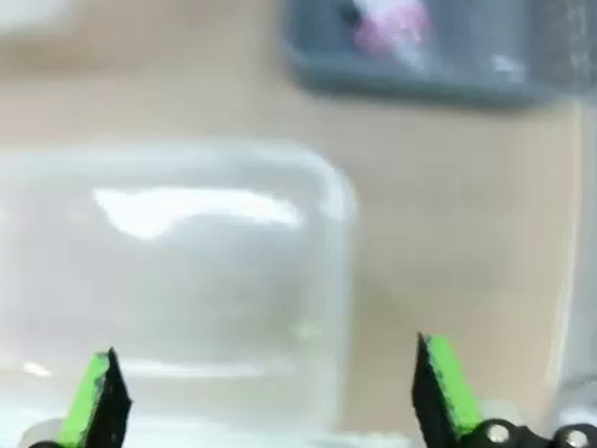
From this vantage point, how far off is the spot at 496,191? In centimeters, please.
about 42.7cm
distance from the spot at 431,51 to the spot at 437,256? In centimeters, please.
about 17.0cm
From the camera, how far is the spot at 437,256? In centimeters, please.
about 42.7cm
The spot at 373,372 is less than 21cm from camera, true?
no
how far is it the spot at 373,372 to the spot at 333,221
In centimeters, please.
about 13.1cm
what's the real distance the spot at 370,106 to the spot at 496,191
In centimeters, please.
about 12.9cm
Compute the depth of the spot at 370,106 in camera coordinates. In centimeters, please.
about 42.1cm
How far away from the viewer does the spot at 333,221 sit? In centimeters, please.
about 42.4cm
